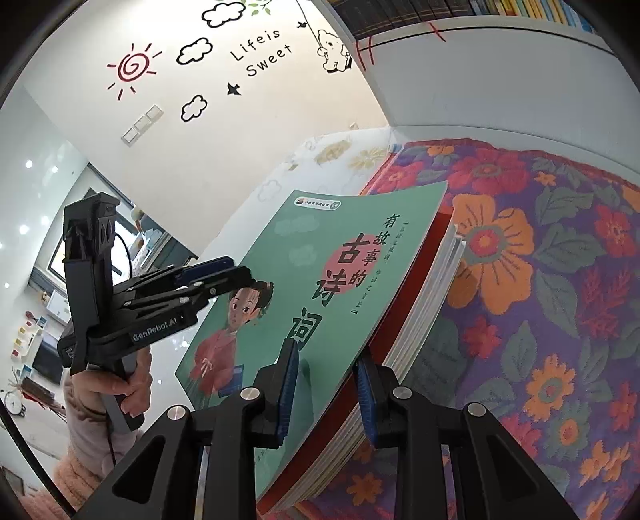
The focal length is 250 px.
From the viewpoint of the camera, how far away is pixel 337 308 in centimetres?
13.9

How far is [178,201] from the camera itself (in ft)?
3.737

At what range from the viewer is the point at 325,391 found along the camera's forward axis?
11.0 cm

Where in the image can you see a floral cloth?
(539, 281)

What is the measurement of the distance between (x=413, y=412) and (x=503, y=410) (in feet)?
0.342

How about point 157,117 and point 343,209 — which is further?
point 157,117

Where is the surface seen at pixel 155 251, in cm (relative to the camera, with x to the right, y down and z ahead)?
(-101.9, -19.6, 124.6)

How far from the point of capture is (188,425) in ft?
0.189

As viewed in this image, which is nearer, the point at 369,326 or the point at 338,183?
the point at 369,326

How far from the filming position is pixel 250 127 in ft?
4.010

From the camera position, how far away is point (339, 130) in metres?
1.618

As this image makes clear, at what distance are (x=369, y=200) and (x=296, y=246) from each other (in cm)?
6.9

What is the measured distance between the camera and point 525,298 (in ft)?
0.445

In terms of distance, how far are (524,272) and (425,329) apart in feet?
0.334

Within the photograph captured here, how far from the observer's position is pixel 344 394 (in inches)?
4.53

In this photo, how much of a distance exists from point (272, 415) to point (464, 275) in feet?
0.571

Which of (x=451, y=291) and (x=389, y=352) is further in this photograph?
(x=451, y=291)

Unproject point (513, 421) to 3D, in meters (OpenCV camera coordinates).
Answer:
(0.119, 0.087, 0.100)
